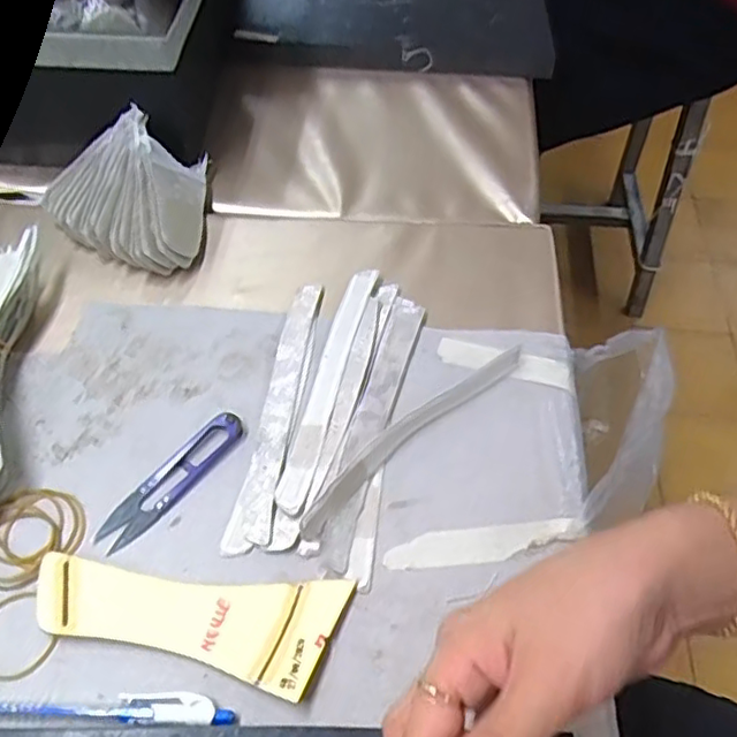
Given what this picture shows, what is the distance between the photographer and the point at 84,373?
0.44 meters

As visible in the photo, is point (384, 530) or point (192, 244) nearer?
point (384, 530)

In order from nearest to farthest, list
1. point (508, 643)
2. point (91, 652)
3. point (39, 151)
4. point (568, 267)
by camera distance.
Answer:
point (508, 643), point (91, 652), point (39, 151), point (568, 267)

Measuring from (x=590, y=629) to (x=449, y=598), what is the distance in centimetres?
13.8

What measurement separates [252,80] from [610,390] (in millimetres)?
428

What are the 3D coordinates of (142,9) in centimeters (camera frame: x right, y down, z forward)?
(-17.7, -28.0, 54.4)

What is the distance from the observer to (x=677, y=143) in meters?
1.13

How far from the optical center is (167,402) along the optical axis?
43.2 centimetres

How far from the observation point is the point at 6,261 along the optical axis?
1.485 feet

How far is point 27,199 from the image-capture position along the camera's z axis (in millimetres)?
533

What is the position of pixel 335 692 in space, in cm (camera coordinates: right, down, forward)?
(-1.6, 16.0, 34.5)

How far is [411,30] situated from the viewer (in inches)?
25.38

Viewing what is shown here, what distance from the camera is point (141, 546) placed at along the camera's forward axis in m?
0.38

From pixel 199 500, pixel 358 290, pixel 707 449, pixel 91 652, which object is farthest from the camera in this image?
pixel 707 449

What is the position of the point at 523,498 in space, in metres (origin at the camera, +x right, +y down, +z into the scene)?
(0.089, 0.075, 0.401)

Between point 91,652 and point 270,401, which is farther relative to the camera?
point 270,401

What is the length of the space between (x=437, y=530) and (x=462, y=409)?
0.255 ft

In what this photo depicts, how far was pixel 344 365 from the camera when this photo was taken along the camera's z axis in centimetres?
44.5

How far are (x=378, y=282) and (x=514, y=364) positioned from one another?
111mm

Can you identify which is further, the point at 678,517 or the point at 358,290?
the point at 358,290

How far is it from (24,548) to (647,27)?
2.870 ft

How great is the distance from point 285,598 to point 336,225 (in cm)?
27.7

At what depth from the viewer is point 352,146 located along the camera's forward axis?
1.888ft
